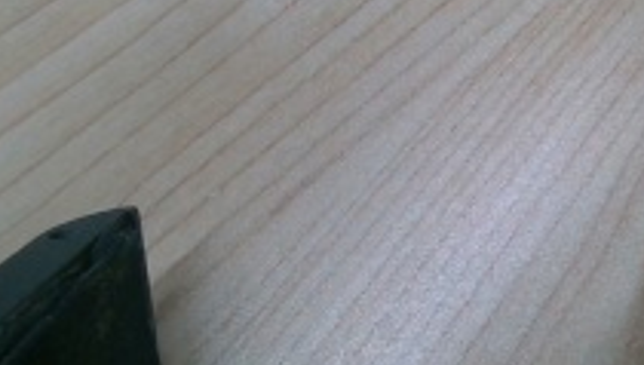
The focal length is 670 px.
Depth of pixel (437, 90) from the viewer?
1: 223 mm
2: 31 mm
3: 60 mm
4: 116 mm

4

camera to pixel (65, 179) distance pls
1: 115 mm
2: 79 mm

1

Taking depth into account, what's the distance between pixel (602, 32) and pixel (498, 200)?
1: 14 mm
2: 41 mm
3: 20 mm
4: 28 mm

2

